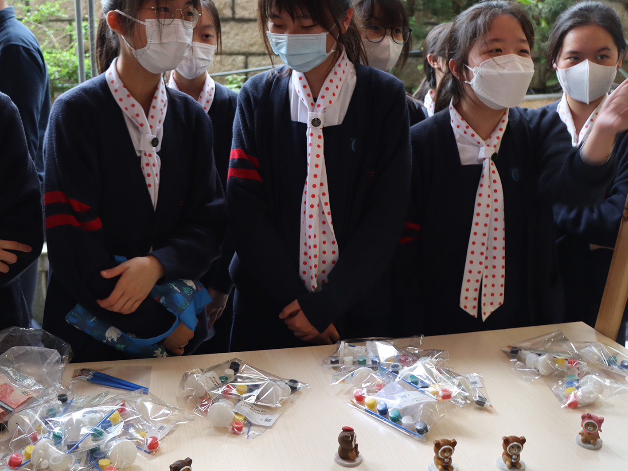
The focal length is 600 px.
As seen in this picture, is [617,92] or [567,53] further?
[567,53]

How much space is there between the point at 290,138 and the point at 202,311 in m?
0.53

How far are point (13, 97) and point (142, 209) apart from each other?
92 centimetres

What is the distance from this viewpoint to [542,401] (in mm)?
1245

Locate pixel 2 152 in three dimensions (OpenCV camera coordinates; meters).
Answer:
(-0.76, -0.20, 1.41)

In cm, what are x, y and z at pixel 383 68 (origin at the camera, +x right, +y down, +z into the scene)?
(25, -61, 219)

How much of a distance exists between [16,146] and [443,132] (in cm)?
115

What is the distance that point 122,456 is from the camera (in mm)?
994

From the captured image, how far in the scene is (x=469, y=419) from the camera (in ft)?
3.85

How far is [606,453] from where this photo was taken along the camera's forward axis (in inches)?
42.5

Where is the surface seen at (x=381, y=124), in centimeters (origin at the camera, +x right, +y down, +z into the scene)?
(18, -30, 163)

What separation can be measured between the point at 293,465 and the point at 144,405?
0.33 metres

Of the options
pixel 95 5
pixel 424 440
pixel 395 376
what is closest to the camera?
pixel 424 440

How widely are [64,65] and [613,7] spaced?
3386 mm

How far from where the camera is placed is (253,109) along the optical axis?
5.38ft

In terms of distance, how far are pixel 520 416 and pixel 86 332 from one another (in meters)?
0.99

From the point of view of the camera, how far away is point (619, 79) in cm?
186

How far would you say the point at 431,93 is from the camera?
2.42 meters

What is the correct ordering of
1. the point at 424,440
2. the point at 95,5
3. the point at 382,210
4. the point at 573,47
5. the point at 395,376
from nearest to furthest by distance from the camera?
the point at 424,440, the point at 395,376, the point at 382,210, the point at 573,47, the point at 95,5

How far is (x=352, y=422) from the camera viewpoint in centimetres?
115

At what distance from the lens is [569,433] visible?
1.14 metres

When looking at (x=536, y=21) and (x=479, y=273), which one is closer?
(x=479, y=273)

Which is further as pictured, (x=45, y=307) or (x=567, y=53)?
(x=567, y=53)
